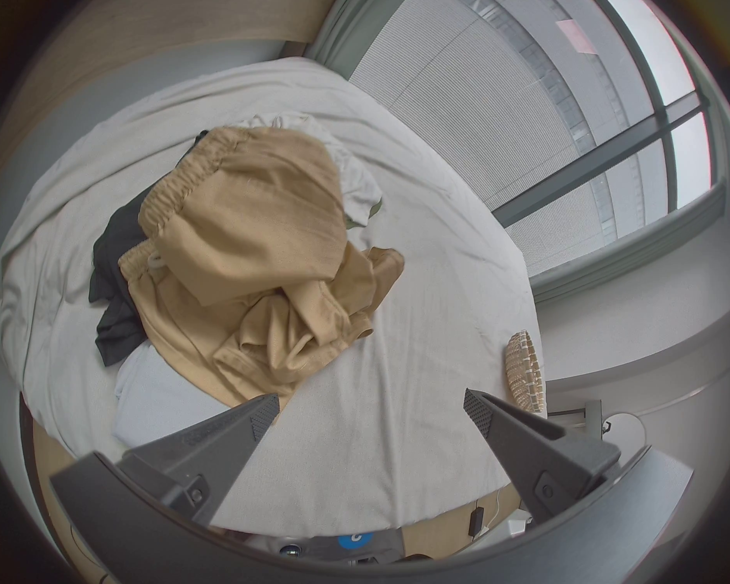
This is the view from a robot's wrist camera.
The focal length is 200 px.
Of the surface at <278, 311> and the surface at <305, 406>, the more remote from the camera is the surface at <305, 406>.
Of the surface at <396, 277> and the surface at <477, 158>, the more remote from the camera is the surface at <477, 158>.
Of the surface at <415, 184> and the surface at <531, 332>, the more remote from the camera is the surface at <531, 332>.
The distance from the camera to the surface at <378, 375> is 0.29 m.
